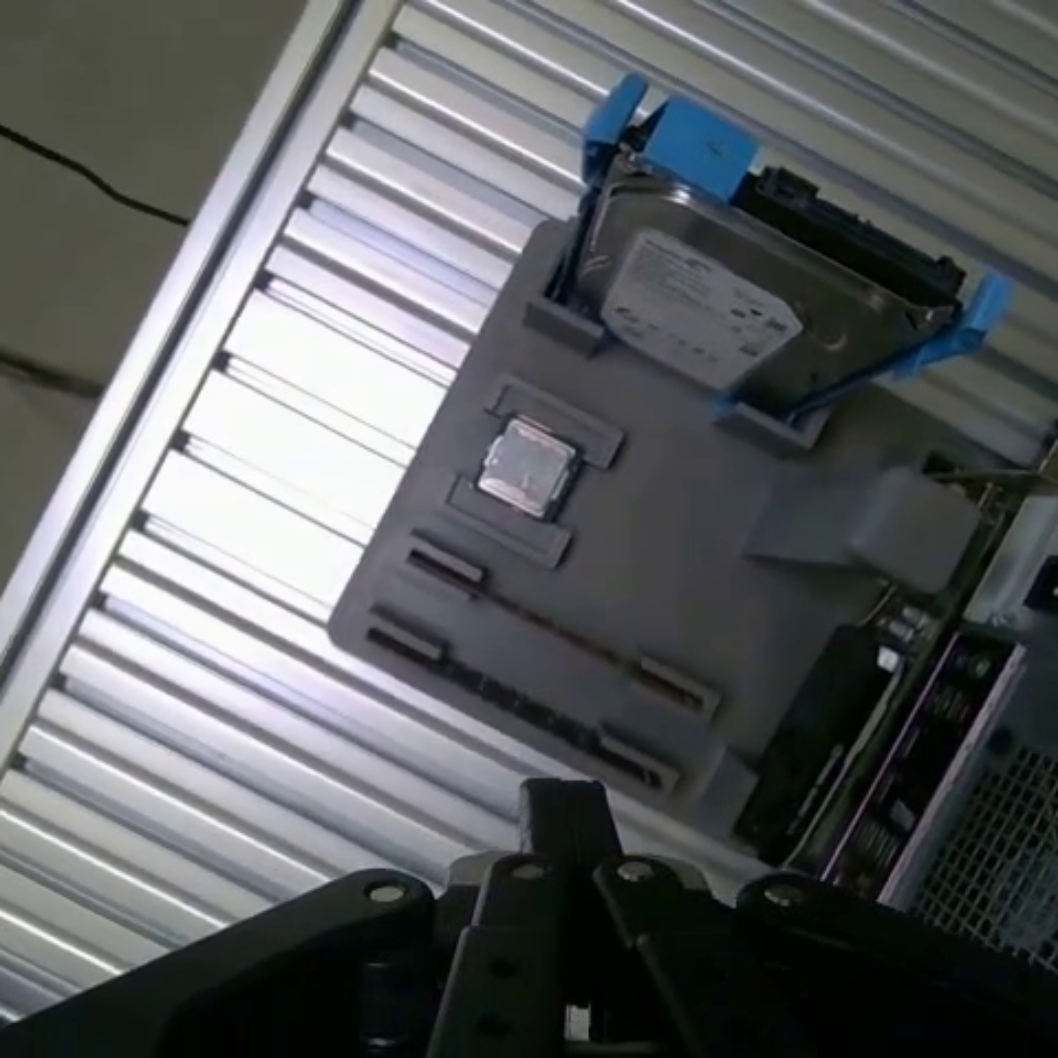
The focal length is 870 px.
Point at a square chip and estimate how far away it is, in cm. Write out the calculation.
Location: (527, 472)
Endpoints: (489, 448), (566, 486)
Span in pixels = √((566 − 489)² + (486 − 448)²) = 86 px
True span ≈ 3.6 cm
Distance from the camera = focal length × true span ÷ span in pixels = 870 × 3.6 ÷ 86 = 36.4 cm
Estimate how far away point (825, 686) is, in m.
0.33
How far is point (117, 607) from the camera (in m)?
0.38
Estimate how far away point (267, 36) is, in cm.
113.4
